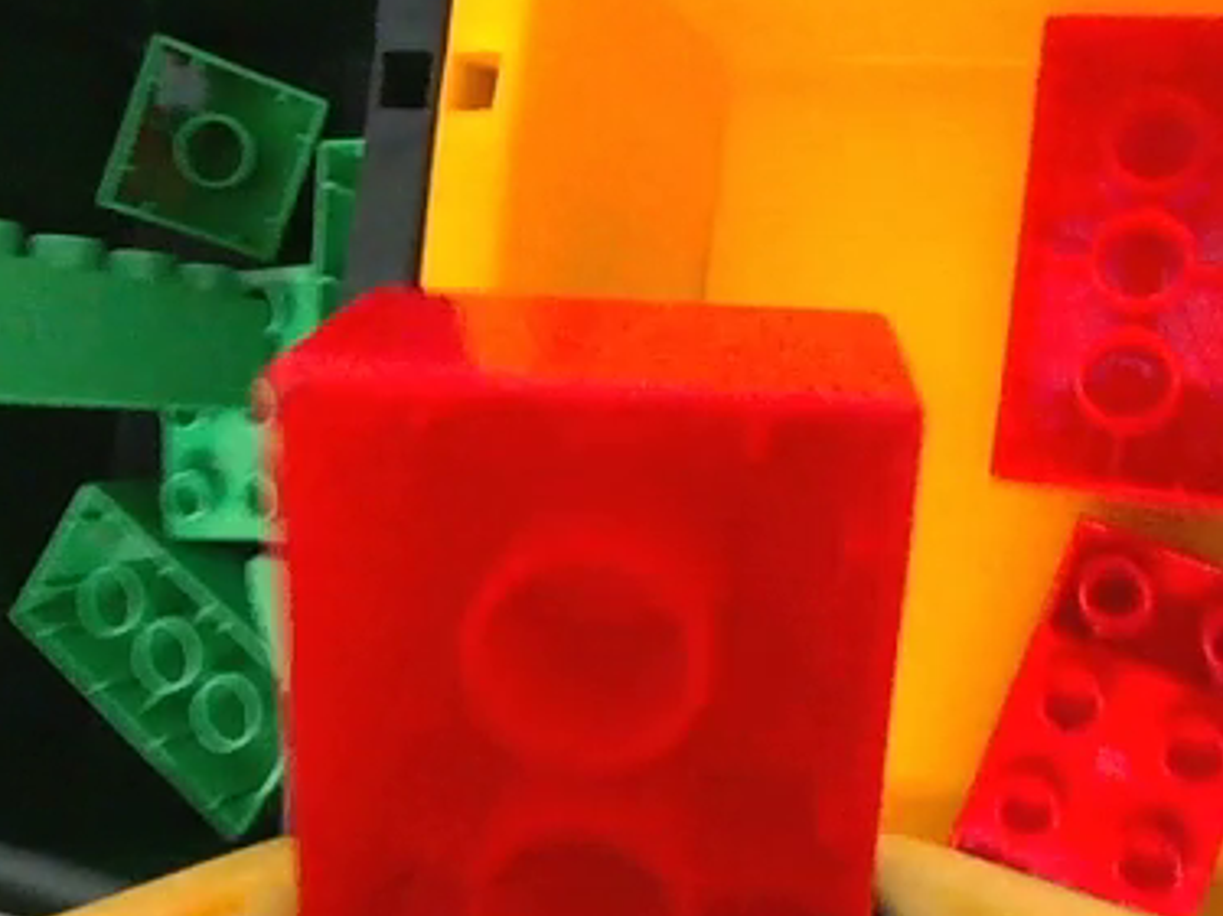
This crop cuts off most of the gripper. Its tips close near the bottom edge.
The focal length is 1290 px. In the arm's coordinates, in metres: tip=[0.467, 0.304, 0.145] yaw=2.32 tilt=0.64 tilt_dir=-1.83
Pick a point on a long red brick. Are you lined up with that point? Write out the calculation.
Long red brick: at (585, 744)
Spot straight below the gripper: (589, 904)
Offset right in the image ≈ 0.010 m
Offset up in the image ≈ 0.017 m
Image right, in the arm's axes = (cos(yaw), sin(yaw)) = (cos(2.32), sin(2.32)) = (-0.681, 0.732)
Image up, in the arm's axes = (-sin(yaw), cos(yaw)) = (-0.732, -0.681)
Move = offset right × image right + offset up × image up = 0.010 × (-0.681, 0.732) + 0.017 × (-0.732, -0.681) = (-0.019, -0.004) m
Target = tip + move = (0.467, 0.304) + (-0.019, -0.004) = (0.448, 0.300) m
Distance to move = √((-0.019)² + (-0.004)²) = 0.019 m
Lined up (within 0.02 m)? 0.019 < 0.02, so yes
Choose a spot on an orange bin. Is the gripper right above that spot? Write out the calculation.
Orange bin: at (618, 27)
Spot straight below the gripper: (589, 904)
Offset right in the image ≈ -0.019 m, after correcting for the viewing angle (in raw pixels, the point is right of the landing spot)
Offset up in the image ≈ 0.091 m
Image right, in the arm's axes = (cos(yaw), sin(yaw)) = (cos(2.32), sin(2.32)) = (-0.681, 0.732)
Image up, in the arm's axes = (-sin(yaw), cos(yaw)) = (-0.732, -0.681)
Move = offset right × image right + offset up × image up = -0.019 × (-0.681, 0.732) + 0.091 × (-0.732, -0.681) = (-0.054, -0.076) m
Target = tip + move = (0.467, 0.304) + (-0.054, -0.076) = (0.413, 0.228) m
Distance to move = √((-0.054)² + (-0.076)²) = 0.093 m
Lined up (within 0.02 m)? 0.093 ≥ 0.02, so no
